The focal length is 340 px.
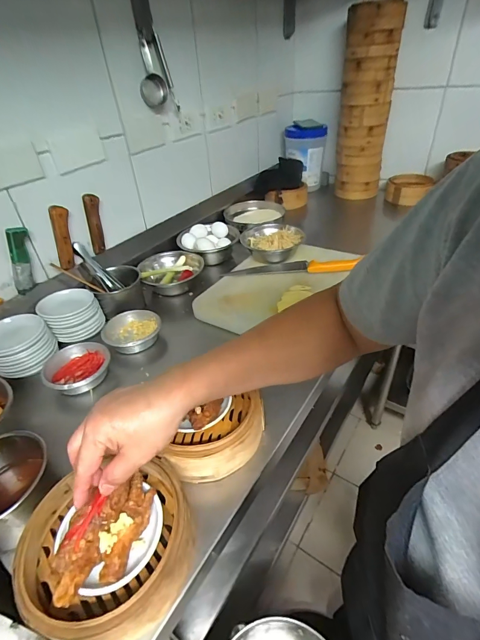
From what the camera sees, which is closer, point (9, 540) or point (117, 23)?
point (9, 540)

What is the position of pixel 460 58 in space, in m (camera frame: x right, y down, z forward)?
(0.697, -0.829, 1.073)

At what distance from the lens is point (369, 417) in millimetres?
1560

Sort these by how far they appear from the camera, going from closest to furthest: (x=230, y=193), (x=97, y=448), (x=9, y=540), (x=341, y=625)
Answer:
(x=97, y=448) → (x=9, y=540) → (x=341, y=625) → (x=230, y=193)

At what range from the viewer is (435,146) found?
47.61 inches

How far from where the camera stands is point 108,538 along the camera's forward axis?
34.5cm

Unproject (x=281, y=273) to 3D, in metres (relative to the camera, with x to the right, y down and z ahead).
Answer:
(0.101, -0.113, 0.832)

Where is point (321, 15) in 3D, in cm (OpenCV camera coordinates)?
(28.0, -104.3, 116.2)

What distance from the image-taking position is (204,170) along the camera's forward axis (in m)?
1.149

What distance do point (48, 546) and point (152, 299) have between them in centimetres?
54.3

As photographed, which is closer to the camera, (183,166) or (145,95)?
(145,95)

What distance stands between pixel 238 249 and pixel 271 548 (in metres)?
0.902

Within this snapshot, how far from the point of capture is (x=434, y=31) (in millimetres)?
1077

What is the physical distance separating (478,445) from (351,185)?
127.3 centimetres

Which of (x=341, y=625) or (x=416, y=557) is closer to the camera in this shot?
(x=416, y=557)

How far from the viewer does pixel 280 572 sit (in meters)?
1.105

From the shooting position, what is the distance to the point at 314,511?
1223 millimetres

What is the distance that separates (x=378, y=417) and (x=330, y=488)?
0.405 m

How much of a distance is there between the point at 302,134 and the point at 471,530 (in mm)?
1351

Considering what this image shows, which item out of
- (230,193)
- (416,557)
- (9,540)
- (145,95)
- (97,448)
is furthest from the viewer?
(230,193)

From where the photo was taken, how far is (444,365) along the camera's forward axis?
0.775ft

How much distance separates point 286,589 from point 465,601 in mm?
1082

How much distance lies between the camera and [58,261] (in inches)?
29.61
